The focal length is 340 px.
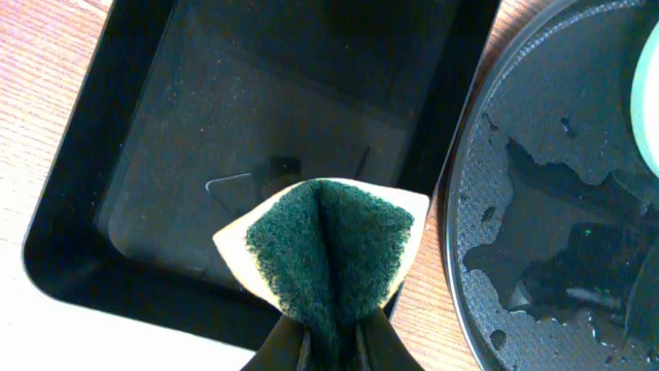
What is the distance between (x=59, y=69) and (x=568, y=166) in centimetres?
34.3

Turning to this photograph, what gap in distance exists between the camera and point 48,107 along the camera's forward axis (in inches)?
7.58

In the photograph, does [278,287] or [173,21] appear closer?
[278,287]

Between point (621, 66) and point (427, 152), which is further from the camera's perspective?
point (621, 66)

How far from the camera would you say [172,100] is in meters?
0.202

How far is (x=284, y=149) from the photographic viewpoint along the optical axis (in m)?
0.214

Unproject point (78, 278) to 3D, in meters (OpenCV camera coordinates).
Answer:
(-0.137, 0.050, 0.178)

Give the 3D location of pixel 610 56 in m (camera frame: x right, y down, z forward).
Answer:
(0.208, -0.097, 0.247)

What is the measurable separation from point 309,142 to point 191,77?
0.269ft

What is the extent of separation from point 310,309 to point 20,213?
8.32 inches

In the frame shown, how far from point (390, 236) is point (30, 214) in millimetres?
222

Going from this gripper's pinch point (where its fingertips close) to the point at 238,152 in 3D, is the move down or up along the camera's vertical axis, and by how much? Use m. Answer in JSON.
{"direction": "up", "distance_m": 0.055}

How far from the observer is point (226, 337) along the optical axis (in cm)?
17.7

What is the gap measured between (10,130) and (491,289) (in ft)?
1.054

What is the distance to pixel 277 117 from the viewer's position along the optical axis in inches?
8.36

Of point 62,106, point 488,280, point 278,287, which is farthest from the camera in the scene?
point 488,280

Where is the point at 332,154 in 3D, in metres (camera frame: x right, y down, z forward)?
(0.000, -0.021, 0.219)

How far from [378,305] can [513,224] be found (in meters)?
0.200

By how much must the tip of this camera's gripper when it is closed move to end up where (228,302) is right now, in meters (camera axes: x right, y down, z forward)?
(-0.065, 0.039, 0.115)

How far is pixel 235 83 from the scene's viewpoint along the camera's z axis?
0.207 m

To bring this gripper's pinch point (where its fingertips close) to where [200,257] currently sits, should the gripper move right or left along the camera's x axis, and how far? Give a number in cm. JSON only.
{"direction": "left", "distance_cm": 8.2}

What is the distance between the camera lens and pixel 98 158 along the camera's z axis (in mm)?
183

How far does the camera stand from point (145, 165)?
0.201m

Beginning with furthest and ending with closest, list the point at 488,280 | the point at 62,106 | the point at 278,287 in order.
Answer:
the point at 488,280, the point at 62,106, the point at 278,287

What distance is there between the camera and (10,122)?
190mm

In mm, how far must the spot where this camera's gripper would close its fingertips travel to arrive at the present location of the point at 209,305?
133
